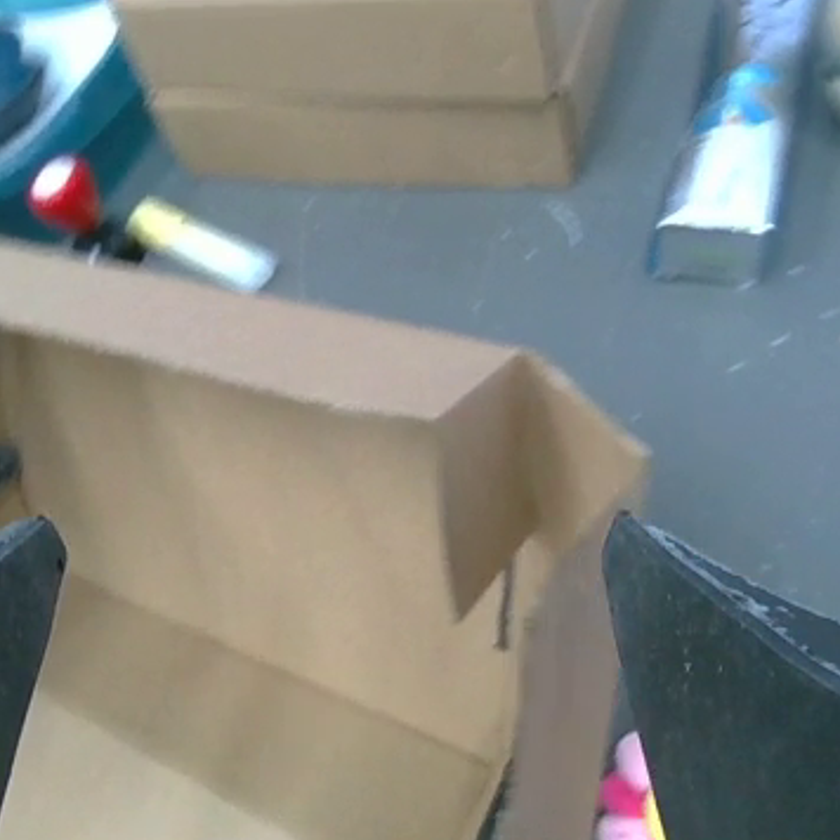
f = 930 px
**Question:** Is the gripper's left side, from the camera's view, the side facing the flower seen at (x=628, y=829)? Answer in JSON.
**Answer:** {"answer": "no"}

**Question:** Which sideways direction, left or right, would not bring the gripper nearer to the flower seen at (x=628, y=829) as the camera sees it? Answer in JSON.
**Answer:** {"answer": "left"}

